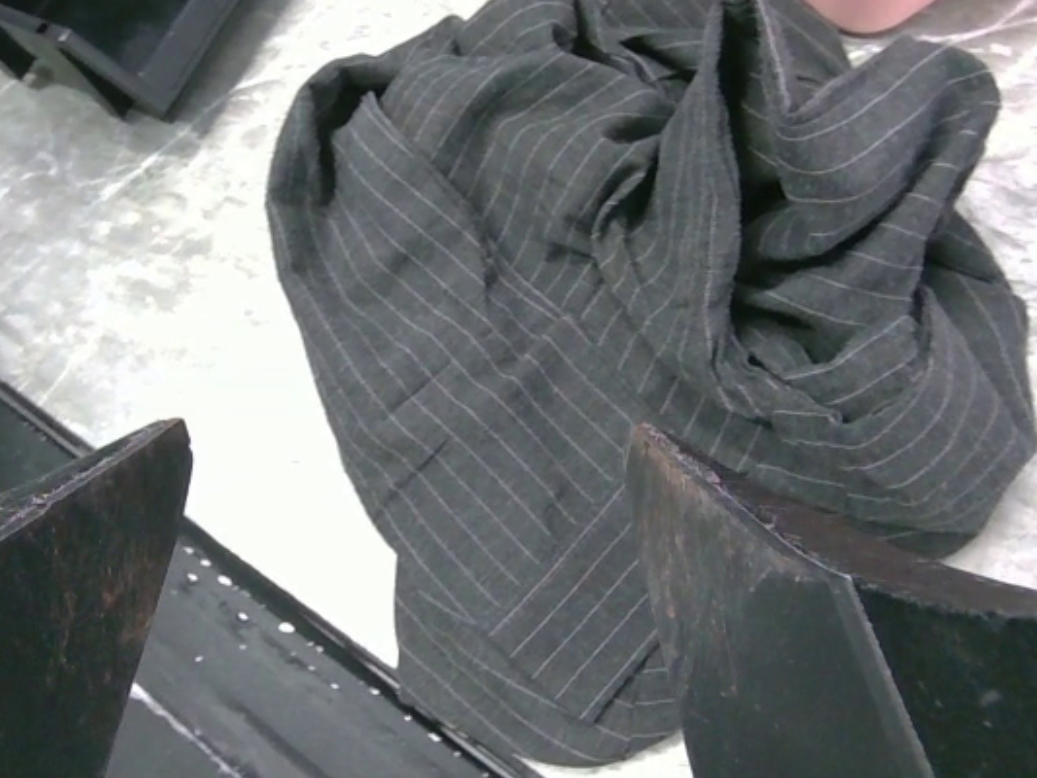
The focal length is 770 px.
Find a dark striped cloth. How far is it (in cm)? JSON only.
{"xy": [619, 201], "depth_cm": 31.5}
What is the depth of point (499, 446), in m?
0.31
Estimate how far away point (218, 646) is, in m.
0.35
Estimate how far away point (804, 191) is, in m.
0.24
